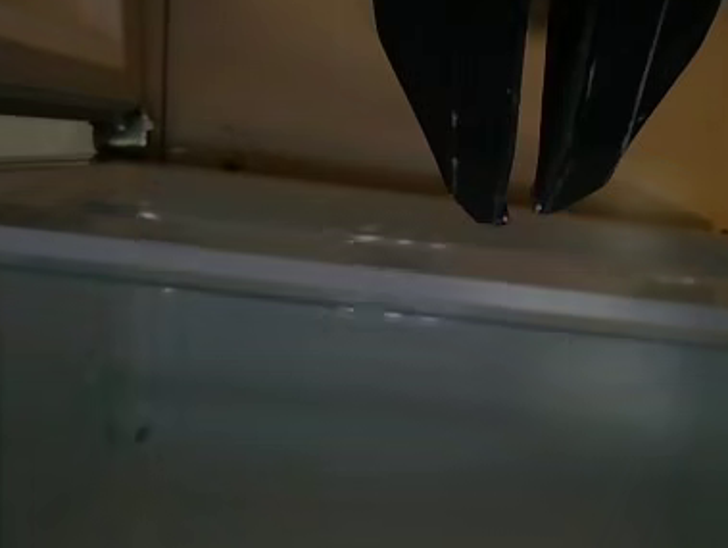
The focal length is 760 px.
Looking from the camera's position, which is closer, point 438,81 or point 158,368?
point 438,81

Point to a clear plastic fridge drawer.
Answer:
(406, 473)

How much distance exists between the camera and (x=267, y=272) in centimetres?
33.6

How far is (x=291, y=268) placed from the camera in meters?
0.335

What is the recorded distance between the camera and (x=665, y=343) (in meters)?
0.350

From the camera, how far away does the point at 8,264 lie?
13.20 inches

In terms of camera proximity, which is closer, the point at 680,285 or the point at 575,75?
the point at 575,75

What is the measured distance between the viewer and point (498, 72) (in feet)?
0.245

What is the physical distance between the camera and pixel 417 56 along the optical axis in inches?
3.02

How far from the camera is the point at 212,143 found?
0.632 m

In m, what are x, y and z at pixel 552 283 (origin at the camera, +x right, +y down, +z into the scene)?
(0.089, 0.004, 0.353)

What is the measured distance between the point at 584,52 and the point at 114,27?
0.506 m

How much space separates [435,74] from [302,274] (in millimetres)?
261

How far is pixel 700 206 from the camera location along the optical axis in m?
0.643

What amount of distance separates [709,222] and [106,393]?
505 mm

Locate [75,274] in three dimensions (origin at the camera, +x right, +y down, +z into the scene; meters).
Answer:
(-0.123, 0.000, 0.341)

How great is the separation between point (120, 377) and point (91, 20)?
224 millimetres

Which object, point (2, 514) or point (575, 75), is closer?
point (575, 75)
